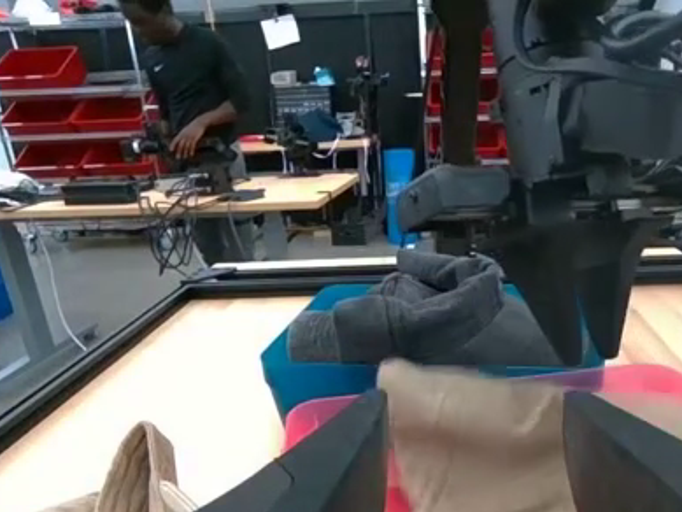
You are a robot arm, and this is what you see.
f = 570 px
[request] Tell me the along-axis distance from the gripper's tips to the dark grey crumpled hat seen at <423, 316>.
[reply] roughly 29.7 cm
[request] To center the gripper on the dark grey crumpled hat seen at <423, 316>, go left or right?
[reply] left
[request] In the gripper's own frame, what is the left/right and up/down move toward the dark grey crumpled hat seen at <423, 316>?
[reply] left by 1.4 cm; down by 8.4 cm
